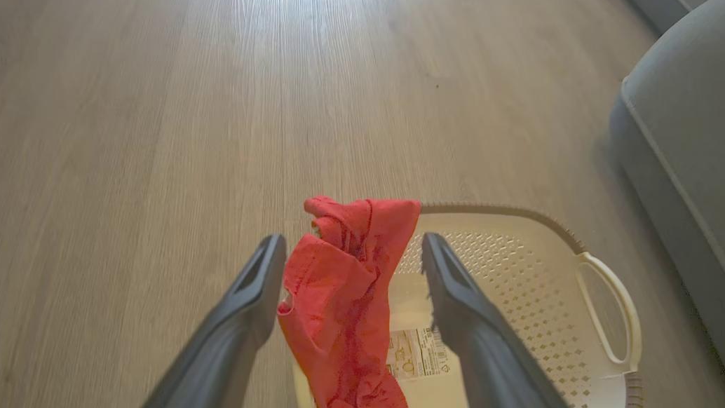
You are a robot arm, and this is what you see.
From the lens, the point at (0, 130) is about 49.1 cm away.
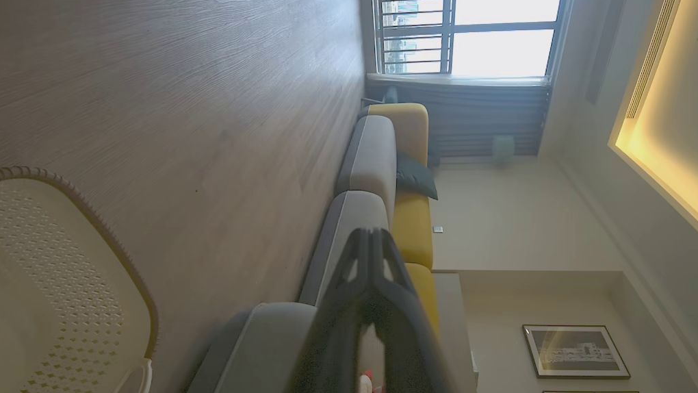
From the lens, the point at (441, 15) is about 363.0 cm away.
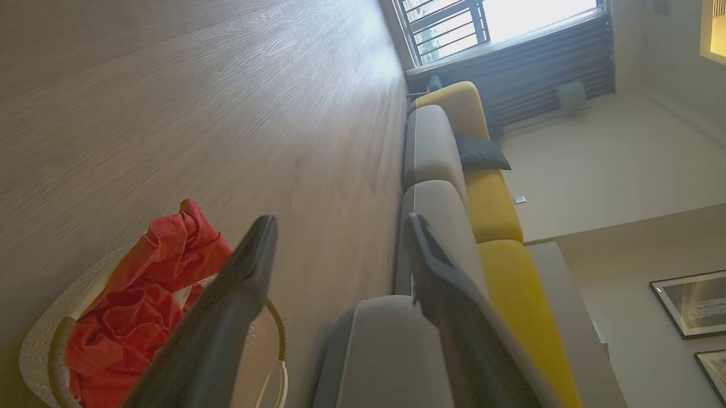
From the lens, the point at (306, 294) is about 86.8 cm away.
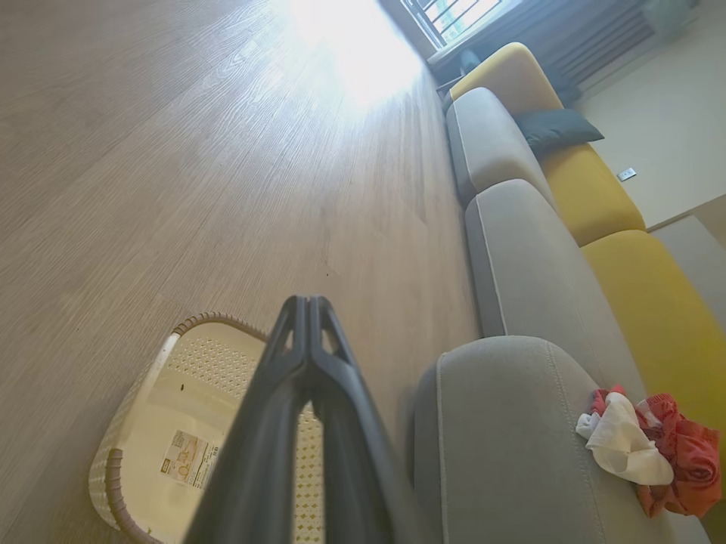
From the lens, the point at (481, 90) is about 256.9 cm away.
